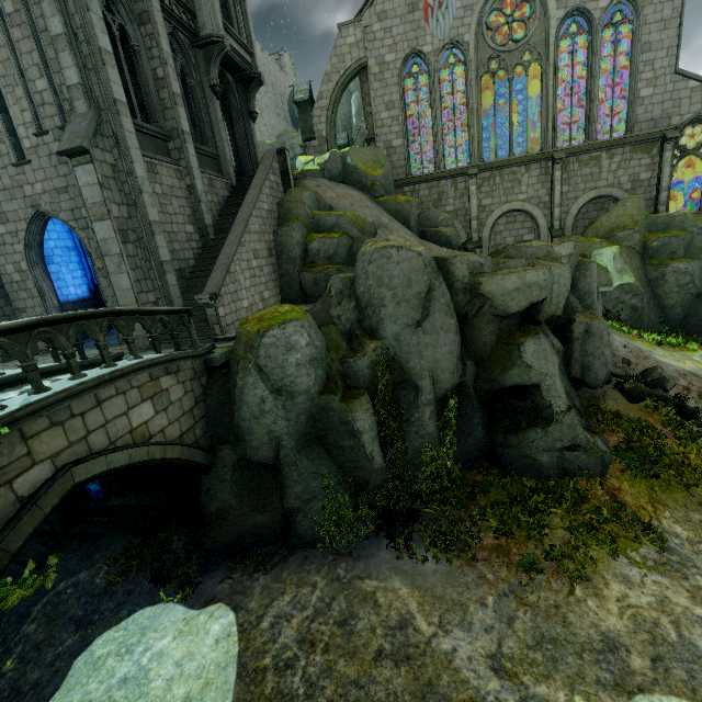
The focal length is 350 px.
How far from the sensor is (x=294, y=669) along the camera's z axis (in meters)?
7.35

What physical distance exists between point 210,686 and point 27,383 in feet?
25.4

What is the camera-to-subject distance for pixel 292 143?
4466cm

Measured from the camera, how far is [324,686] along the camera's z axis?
22.9 feet

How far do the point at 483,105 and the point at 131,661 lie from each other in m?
64.8

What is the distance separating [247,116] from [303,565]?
2183cm

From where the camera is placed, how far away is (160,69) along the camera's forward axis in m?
12.8

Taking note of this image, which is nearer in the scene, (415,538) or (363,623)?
(363,623)

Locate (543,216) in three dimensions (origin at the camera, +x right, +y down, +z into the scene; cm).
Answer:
(1224, -854, 2231)

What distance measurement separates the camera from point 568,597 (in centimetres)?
812

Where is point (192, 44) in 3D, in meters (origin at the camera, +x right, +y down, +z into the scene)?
(-6.93, -13.40, 15.34)

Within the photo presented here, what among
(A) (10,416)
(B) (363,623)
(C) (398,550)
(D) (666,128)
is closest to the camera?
(A) (10,416)

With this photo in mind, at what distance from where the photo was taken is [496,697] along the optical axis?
6582 mm

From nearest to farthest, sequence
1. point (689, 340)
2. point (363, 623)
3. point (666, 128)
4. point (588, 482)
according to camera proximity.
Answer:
point (363, 623), point (588, 482), point (689, 340), point (666, 128)

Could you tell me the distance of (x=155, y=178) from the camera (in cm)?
1235

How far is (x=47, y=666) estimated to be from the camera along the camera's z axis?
8531 millimetres

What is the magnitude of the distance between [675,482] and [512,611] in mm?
6861

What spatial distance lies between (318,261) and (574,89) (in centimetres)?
3047

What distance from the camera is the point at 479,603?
8.41 metres

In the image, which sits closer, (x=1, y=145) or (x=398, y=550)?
(x=398, y=550)

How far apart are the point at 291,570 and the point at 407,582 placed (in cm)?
325

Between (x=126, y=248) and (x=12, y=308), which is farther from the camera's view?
(x=12, y=308)

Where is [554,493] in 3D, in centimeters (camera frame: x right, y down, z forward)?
(613, 428, 1058)
